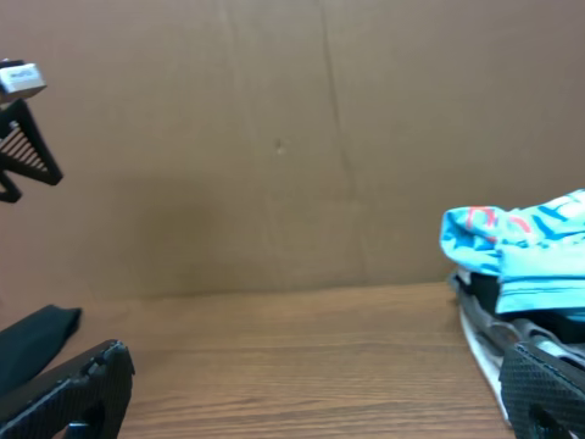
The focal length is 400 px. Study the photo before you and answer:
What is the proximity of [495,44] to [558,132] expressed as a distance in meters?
0.15

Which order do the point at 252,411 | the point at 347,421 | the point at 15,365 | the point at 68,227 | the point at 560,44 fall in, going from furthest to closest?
the point at 68,227, the point at 15,365, the point at 560,44, the point at 252,411, the point at 347,421

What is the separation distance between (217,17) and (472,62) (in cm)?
36.8

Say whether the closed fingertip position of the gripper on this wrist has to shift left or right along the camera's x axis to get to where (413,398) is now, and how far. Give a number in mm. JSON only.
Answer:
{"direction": "right", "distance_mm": 123}

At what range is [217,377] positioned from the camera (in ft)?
1.68

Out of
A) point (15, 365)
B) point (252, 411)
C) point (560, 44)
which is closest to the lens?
point (252, 411)

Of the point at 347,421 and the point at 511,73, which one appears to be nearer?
the point at 347,421

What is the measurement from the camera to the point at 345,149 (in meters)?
0.60

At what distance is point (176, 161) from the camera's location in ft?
2.23

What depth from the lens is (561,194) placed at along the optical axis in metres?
0.55

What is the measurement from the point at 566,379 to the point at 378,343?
0.46m

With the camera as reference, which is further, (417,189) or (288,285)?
(288,285)

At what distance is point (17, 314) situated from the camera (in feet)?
2.81

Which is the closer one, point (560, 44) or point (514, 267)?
point (514, 267)

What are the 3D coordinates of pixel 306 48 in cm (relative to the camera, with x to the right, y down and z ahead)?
(2.1, -24.6, 56.6)

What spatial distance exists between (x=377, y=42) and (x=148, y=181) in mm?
442

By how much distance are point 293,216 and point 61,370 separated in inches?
23.15

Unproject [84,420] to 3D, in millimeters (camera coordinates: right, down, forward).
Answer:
(-42, 41, 83)

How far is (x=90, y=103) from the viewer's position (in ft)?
2.23

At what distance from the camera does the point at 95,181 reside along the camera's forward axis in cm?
73.2

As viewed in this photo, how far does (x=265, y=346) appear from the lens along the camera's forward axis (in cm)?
55.5

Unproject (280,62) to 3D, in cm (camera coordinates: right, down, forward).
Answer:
(-1.6, -23.1, 58.2)

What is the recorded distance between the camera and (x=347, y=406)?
41.9 cm

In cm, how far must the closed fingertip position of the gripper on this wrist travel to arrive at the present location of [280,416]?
37.7

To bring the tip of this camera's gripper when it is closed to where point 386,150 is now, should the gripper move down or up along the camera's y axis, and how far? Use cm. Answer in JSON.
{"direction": "up", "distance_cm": 13.8}

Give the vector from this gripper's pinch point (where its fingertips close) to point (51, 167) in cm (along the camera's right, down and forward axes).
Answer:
(-23.5, -8.4, 29.5)

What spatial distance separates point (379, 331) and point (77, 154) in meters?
0.60
